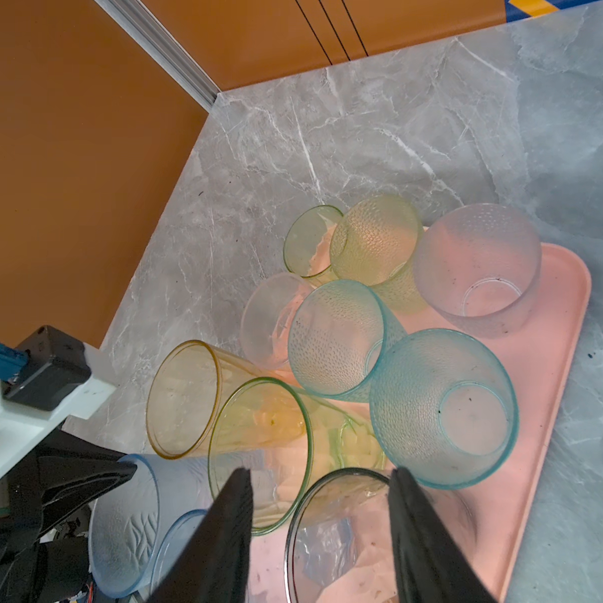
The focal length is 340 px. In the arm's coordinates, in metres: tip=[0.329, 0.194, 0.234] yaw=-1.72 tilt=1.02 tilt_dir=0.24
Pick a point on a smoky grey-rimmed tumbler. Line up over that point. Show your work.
Smoky grey-rimmed tumbler: at (339, 511)
Going straight down, the gripper lands at: (432, 478)
Error right in the picture: about -0.054 m
Error up in the picture: about -0.017 m
Picture right, in the arm's axes = (cos(yaw), sin(yaw)) = (cos(-1.72), sin(-1.72)) = (-0.149, -0.989)
Picture up, in the arm's axes = (-sin(yaw), cos(yaw)) = (0.989, -0.149)
Move = error right * picture right + error up * picture up = -0.054 * (-0.149, -0.989) + (-0.017) * (0.989, -0.149) = (-0.009, 0.056) m
Goal = tip + move = (0.329, 0.194) + (-0.009, 0.056) = (0.320, 0.250) m
Distance to move = sqrt((-0.009)^2 + 0.056^2) = 0.057 m
Lined up already (within 0.02 m)? 0.057 >= 0.02, so no
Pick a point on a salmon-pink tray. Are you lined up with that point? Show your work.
Salmon-pink tray: at (570, 334)
Going straight down, the gripper lands at: (432, 478)
Error right in the picture: about 0.085 m
Error up in the picture: about 0.091 m
Picture right, in the arm's axes = (cos(yaw), sin(yaw)) = (cos(-1.72), sin(-1.72)) = (-0.149, -0.989)
Picture up, in the arm's axes = (-sin(yaw), cos(yaw)) = (0.989, -0.149)
Move = error right * picture right + error up * picture up = 0.085 * (-0.149, -0.989) + 0.091 * (0.989, -0.149) = (0.077, -0.098) m
Goal = tip + move = (0.329, 0.194) + (0.077, -0.098) = (0.406, 0.096) m
Distance to move = sqrt(0.077^2 + (-0.098)^2) = 0.125 m
Lined up (within 0.02 m)? 0.125 >= 0.02, so no
